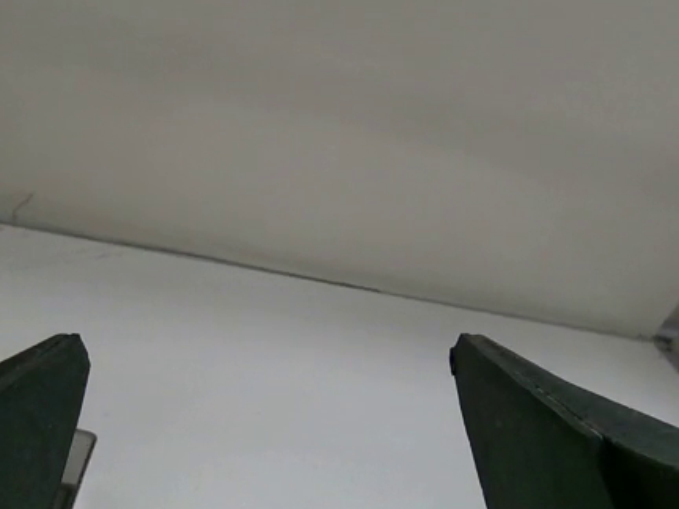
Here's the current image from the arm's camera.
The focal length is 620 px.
the surface at [368, 266] z-depth ... 36 inches.
depth to the surface at [332, 269] ... 36 inches.
the surface at [363, 51] depth from viewpoint ... 29 inches.
farther-by the surface at [635, 347] vs the surface at [411, 25] ... 12 inches.
